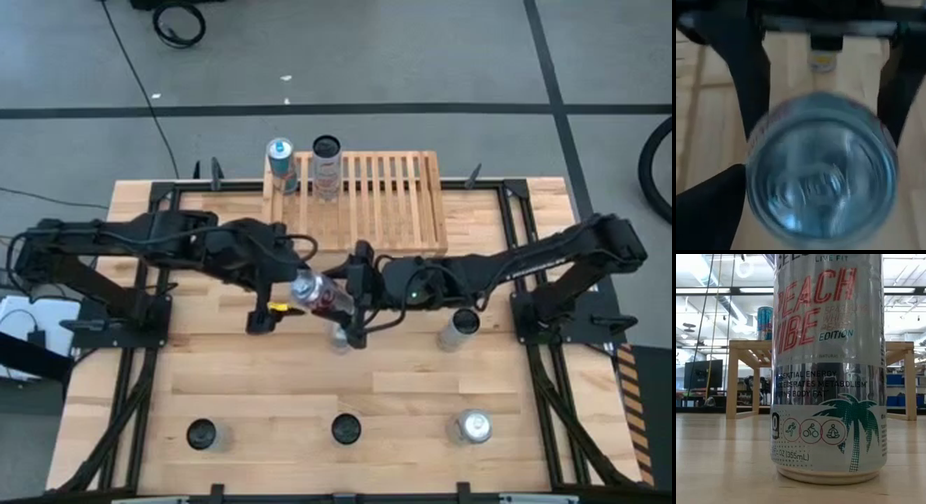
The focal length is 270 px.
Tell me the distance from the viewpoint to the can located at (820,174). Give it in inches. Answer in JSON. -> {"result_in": 3.8}
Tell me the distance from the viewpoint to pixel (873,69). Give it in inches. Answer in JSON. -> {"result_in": 19.4}
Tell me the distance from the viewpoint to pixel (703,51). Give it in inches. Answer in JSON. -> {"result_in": 20.7}
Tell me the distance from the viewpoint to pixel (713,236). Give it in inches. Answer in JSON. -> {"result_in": 3.0}
